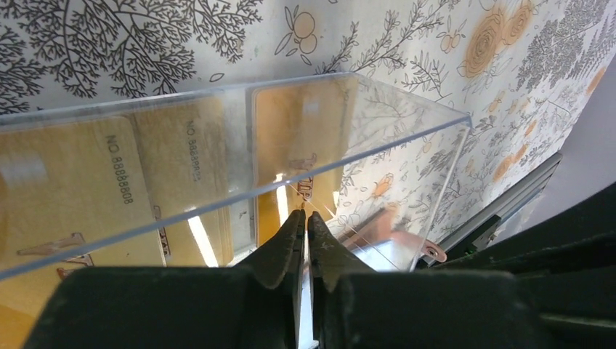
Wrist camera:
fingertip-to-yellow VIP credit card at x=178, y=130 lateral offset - 44mm left
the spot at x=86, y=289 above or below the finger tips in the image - below
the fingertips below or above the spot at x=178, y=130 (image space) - below
